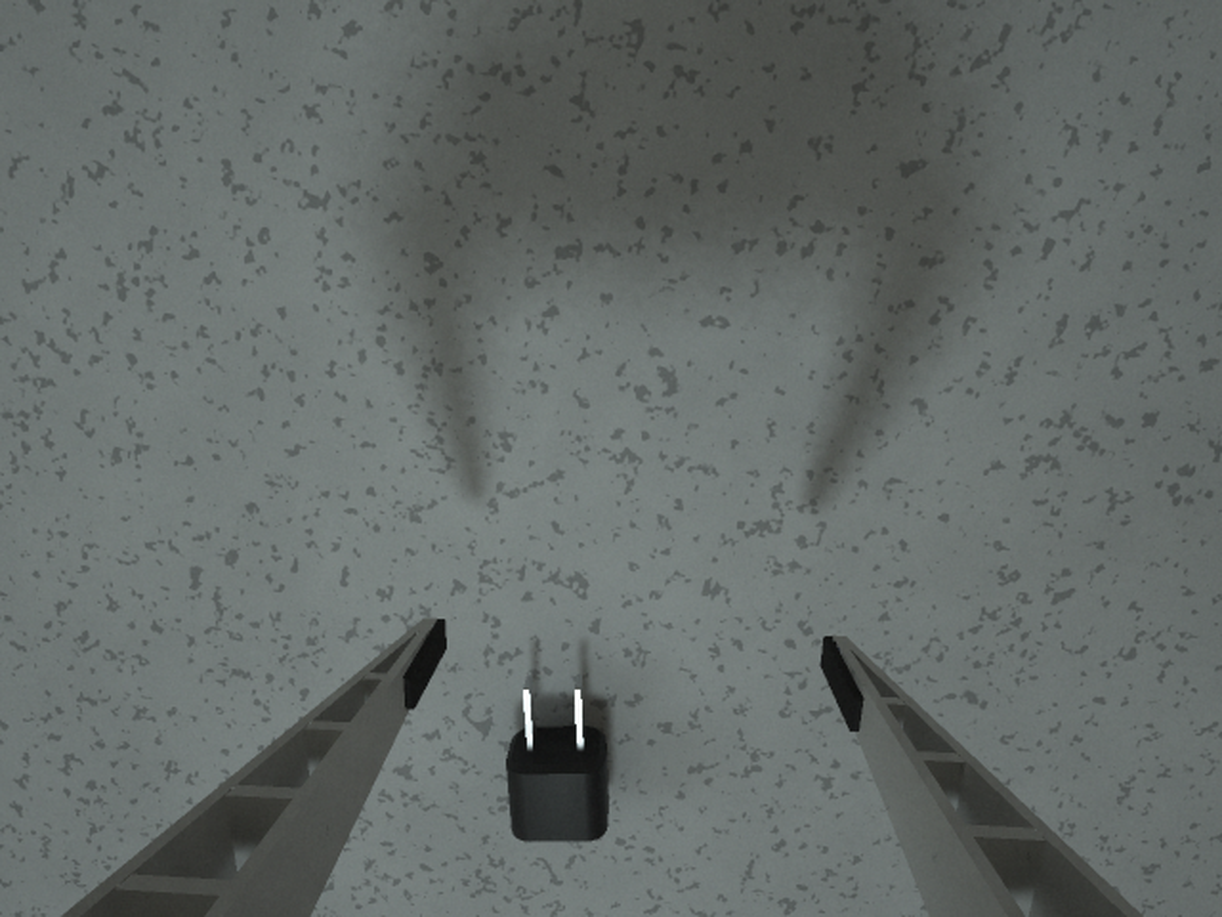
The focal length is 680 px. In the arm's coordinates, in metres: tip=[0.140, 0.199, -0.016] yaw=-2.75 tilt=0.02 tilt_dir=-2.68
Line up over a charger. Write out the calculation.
Charger: pixel (558, 778)
Where the gripper would land: (631, 569)
Offset right in the picture ≈ -0.017 m
Offset up in the picture ≈ -0.048 m
Picture right, in the arm's axes = (cos(yaw), sin(yaw)) = (cos(-2.75), sin(-2.75)) = (-0.924, -0.382)
Picture up, in the arm's axes = (-sin(yaw), cos(yaw)) = (0.382, -0.924)
Move = offset right * picture right + offset up * picture up = -0.017 * (-0.924, -0.382) + (-0.048) * (0.382, -0.924) = (-0.003, 0.051) m
Target = tip + move = (0.140, 0.199) + (-0.003, 0.051) = (0.137, 0.250) m
Length of the move = sqrt((-0.003)^2 + 0.051^2) = 0.051 m
Already lined up (within 0.02 m)? 0.051 >= 0.02, so no
